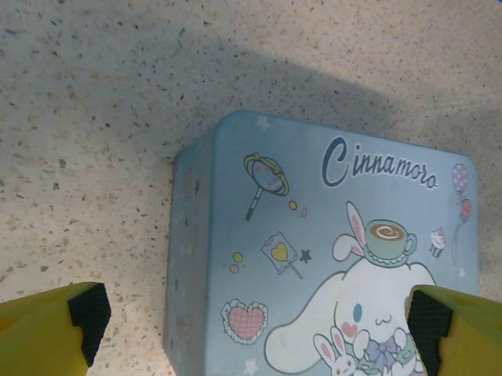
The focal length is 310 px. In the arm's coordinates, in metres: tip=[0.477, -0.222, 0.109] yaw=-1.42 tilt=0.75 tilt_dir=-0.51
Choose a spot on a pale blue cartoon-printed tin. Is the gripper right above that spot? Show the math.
Pale blue cartoon-printed tin: pixel (307, 226)
Where the gripper would land: (229, 287)
Offset right in the picture ≈ 0.035 m
Offset up in the picture ≈ 0.021 m
Picture right, in the arm's axes = (cos(yaw), sin(yaw)) = (cos(-1.42), sin(-1.42)) = (0.150, -0.989)
Picture up, in the arm's axes = (-sin(yaw), cos(yaw)) = (0.989, 0.150)
Move = offset right × picture right + offset up × picture up = 0.035 × (0.150, -0.989) + 0.021 × (0.989, 0.150) = (0.026, -0.031) m
Target = tip + move = (0.477, -0.222) + (0.026, -0.031) = (0.503, -0.253) m
Length of the move = √(0.026² + (-0.031)²) = 0.040 m
Lined up (within 0.02 m)? 0.040 ≥ 0.02, so no
